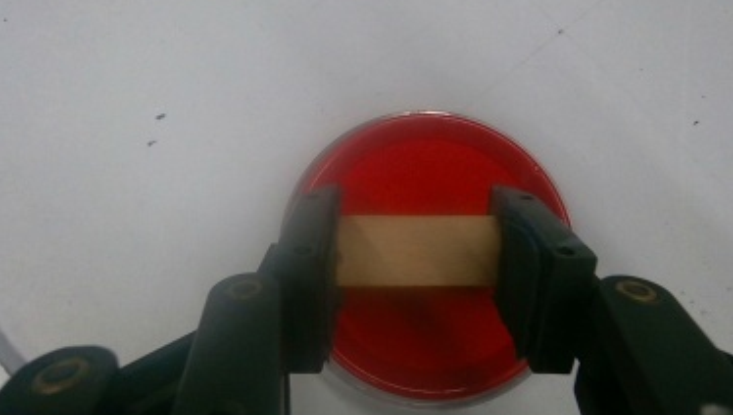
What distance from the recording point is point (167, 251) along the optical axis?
0.125 metres

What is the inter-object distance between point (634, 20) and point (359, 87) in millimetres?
98

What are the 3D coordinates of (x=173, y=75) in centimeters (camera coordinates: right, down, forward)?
(-6.2, -4.3, 13.8)

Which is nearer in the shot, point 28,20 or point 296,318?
point 296,318

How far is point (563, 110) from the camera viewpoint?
135 millimetres

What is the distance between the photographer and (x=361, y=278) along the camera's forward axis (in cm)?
8.4

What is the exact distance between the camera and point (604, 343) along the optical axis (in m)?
0.061

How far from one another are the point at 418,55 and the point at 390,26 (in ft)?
0.047

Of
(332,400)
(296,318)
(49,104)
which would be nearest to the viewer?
(296,318)

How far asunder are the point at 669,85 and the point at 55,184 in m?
0.197

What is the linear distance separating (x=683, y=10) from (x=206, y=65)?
0.537ft

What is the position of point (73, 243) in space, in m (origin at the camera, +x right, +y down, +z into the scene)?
(-0.085, 0.011, 0.125)

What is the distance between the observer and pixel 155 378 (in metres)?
0.062

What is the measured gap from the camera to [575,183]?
13.0 cm

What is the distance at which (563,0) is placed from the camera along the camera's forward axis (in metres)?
0.145

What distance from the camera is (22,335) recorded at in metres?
0.119

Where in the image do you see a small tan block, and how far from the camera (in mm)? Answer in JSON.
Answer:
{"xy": [416, 249], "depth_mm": 84}

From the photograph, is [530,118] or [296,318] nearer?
[296,318]
